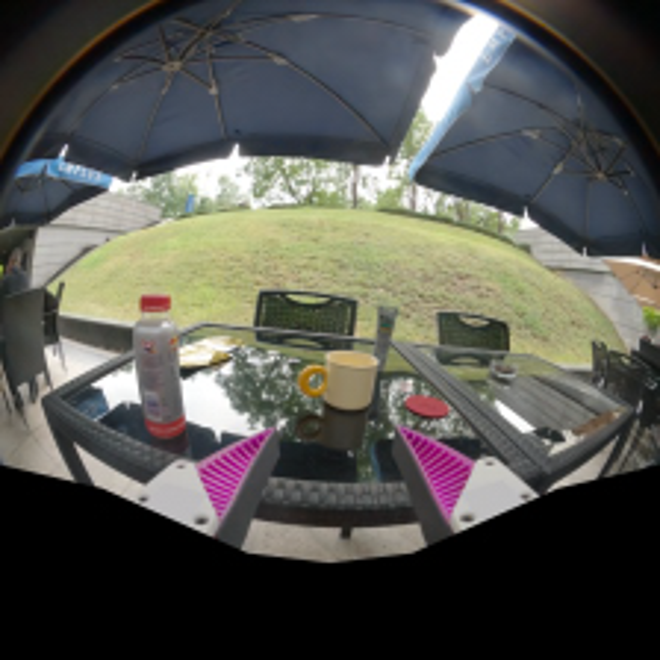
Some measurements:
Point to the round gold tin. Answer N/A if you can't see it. N/A
Compute the depth of the green lawn at pixel x=355, y=266 in camera coordinates. Give it in meters. Answer N/A if you can't see it. That's 3.95 m.
Please compute the straight-line distance between the cream mug at pixel x=349, y=381 and the surface at x=467, y=413. Give it in meters. Answer N/A if you can't see it. Roughly 0.23 m.
I want to know how far the surface at x=195, y=293 is from the camera. Give it in meters. Depth: 3.34 m.
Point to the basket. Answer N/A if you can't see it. N/A
If you measured straight from the surface at x=357, y=163 to the surface at x=293, y=534 with a ruler, what would you get, in meters? I get 2.23 m.
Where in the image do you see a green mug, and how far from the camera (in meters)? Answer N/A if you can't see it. N/A
